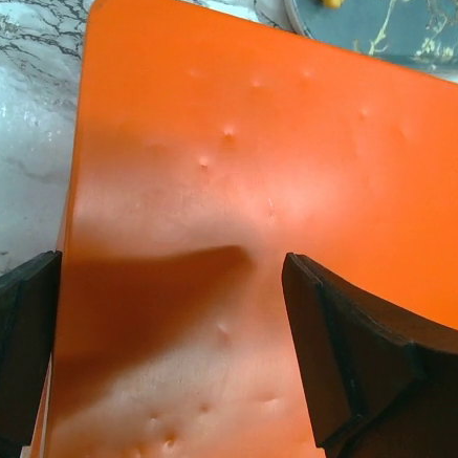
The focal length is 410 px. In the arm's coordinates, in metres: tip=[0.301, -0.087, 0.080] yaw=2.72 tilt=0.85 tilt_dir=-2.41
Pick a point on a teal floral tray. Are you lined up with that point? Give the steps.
Teal floral tray: at (422, 12)
Spot straight below the gripper: (175, 263)
Gap right in the image ≈ 0.194 m
Gap up in the image ≈ 0.134 m
Image right, in the arm's axes = (cos(yaw), sin(yaw)) = (cos(2.72), sin(2.72)) = (-0.912, 0.409)
Image up, in the arm's axes = (-sin(yaw), cos(yaw)) = (-0.409, -0.912)
Move = gap right × image right + gap up × image up = 0.194 × (-0.912, 0.409) + 0.134 × (-0.409, -0.912) = (-0.232, -0.043) m
Goal = tip + move = (0.301, -0.087) + (-0.232, -0.043) = (0.069, -0.130) m
Length of the move = √((-0.232)² + (-0.043)²) = 0.236 m
Lined up (within 0.02 m)? 0.236 ≥ 0.02, so no
